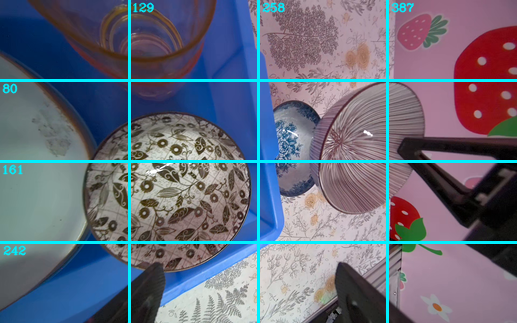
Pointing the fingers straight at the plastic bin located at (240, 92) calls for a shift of 0 inches left and 3 inches up.
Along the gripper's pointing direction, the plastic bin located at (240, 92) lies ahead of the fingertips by 5 inches.
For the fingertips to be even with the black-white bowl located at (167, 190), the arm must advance 4 inches.
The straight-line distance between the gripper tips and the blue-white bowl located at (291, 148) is 9 inches.
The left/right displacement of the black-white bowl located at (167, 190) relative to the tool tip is 3 inches left.
